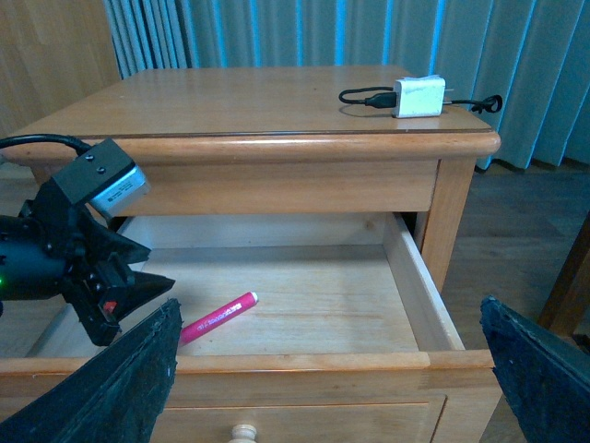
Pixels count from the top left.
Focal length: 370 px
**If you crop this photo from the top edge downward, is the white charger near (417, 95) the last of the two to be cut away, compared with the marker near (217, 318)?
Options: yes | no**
no

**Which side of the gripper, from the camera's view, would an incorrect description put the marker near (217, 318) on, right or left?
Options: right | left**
right

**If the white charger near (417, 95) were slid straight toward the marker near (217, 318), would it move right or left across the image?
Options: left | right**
left

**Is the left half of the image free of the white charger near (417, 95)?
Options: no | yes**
yes

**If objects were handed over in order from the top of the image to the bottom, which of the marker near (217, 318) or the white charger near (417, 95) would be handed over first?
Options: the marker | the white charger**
the white charger

